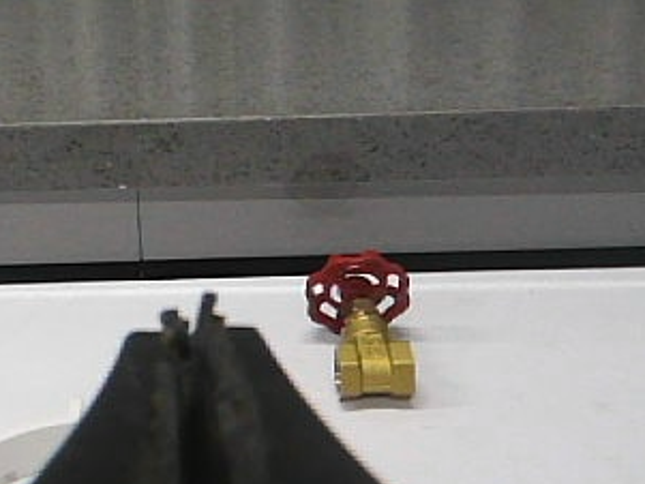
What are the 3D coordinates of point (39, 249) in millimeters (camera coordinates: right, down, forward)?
(-163, 5, 595)

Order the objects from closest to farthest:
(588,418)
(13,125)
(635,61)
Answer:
1. (588,418)
2. (13,125)
3. (635,61)

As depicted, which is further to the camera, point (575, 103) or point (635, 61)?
point (635, 61)

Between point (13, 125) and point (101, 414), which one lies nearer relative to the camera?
point (101, 414)

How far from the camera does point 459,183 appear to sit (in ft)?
1.961

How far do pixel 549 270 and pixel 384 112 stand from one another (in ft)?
0.444

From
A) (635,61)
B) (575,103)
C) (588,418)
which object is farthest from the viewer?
(635,61)

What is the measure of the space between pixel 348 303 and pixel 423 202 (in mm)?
95

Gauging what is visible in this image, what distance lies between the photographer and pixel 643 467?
1.510 ft

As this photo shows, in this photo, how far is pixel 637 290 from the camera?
607 millimetres

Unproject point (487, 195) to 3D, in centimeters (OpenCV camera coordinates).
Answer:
(9.1, -2.6, 60.3)

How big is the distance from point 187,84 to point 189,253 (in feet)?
0.343

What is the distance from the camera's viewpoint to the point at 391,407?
0.495 meters

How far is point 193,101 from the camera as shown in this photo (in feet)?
1.955

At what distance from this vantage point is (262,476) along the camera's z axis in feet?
0.286

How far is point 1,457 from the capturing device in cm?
44.0

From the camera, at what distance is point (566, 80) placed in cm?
63.4

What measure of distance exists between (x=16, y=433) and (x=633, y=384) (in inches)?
11.10

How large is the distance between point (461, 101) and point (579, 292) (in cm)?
12.2

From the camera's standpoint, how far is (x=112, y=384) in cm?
11.0

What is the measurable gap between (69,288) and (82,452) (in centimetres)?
51.8

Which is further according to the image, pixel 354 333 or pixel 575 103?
pixel 575 103

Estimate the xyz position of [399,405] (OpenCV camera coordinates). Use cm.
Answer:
(3.4, 7.4, 49.7)
